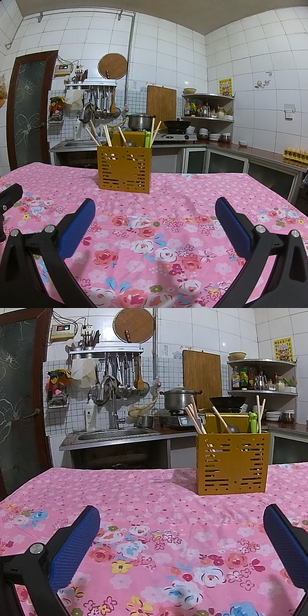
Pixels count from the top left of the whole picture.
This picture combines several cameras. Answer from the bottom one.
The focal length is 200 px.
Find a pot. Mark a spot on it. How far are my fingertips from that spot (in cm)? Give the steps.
Where the fingertips would meet: at (179, 503), depth ≈ 13.1 cm
Pot: at (179, 399), depth ≈ 140.1 cm
Ahead = object depth - fingertip depth = 140.1 - 13.1 = 127.0 cm
Right of the fingertips ≈ -0.6 cm
Down from the fingertips ≈ -40.7 cm
Total distance = √(ahead² + right² + down²) = √(127.0² + (-0.6)² + (-40.7)²) = 133.4 cm
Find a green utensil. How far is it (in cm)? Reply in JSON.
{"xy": [253, 422], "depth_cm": 44.6}
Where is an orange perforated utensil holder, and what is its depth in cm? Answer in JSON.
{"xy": [233, 464], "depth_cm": 40.1}
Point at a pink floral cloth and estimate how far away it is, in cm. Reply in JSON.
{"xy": [168, 556], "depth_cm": 23.5}
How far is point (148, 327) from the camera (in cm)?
149.2
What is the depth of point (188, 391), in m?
1.395
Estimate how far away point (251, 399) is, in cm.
209.0
